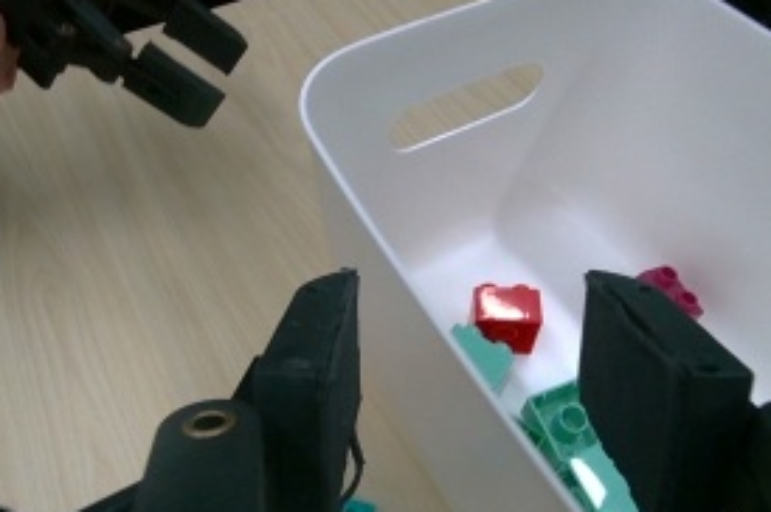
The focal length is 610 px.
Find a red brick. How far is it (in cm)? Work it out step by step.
Location: (507, 319)
Edge pixels: (474, 319), (541, 319)
Apparent size = 541 - 474 = 67 px
Physical size: about 3.2 cm
Distance from the camera = focal length * physical size / apparent size = 610 * 3.2 / 67 = 29.1 cm
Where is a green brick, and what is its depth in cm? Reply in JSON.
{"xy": [583, 459], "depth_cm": 26.0}
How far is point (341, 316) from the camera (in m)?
0.085
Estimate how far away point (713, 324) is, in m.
0.318
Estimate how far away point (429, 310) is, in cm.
15.7
